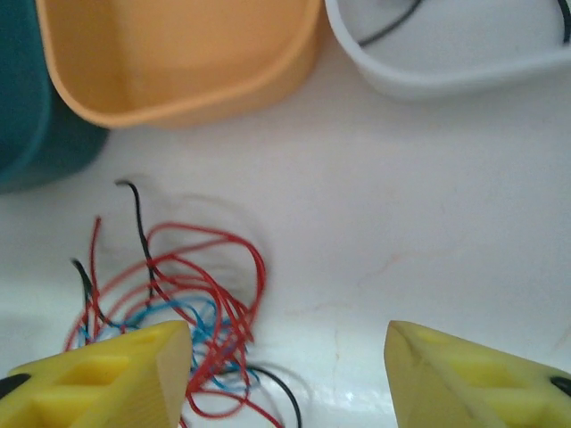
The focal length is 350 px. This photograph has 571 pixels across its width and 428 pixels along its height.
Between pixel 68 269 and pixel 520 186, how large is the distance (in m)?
0.330

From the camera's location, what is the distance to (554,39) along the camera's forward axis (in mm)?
199

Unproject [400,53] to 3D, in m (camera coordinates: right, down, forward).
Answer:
(0.073, -0.100, 0.218)

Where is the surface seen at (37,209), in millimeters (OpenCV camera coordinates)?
(-205, -3, 288)

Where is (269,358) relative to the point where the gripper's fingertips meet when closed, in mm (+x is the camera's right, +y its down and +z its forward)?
(-11, 67, 149)

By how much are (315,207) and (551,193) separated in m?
0.139

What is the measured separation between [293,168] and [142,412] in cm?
18.7

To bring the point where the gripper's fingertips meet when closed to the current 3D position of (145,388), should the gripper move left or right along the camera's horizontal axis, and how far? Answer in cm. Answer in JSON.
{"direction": "left", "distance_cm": 2.8}

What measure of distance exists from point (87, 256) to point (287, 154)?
0.179 metres

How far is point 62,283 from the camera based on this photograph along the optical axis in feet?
0.929

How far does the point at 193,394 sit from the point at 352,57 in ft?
0.803

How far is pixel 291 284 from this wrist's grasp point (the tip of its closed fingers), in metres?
0.146

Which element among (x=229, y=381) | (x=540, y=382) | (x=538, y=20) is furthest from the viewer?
(x=229, y=381)

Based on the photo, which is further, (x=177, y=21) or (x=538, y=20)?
(x=177, y=21)

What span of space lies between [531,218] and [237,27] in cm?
22.5

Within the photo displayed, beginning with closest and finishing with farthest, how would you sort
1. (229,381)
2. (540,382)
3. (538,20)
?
(540,382) < (538,20) < (229,381)

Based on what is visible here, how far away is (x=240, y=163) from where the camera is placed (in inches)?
9.69

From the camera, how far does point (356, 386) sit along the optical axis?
230mm

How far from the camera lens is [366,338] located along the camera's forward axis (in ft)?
0.748

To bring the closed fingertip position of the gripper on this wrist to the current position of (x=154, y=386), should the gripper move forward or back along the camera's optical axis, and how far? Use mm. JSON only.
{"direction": "back", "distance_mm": 22}

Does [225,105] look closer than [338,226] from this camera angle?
Yes

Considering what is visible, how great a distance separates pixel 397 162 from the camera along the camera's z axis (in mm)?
222

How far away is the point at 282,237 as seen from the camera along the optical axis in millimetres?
240

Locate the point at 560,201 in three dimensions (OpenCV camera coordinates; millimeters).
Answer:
(161, -8, 201)

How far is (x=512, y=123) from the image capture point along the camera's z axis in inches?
8.13

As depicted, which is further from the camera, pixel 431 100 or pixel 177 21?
pixel 177 21

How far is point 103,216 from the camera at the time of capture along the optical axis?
27.3 cm
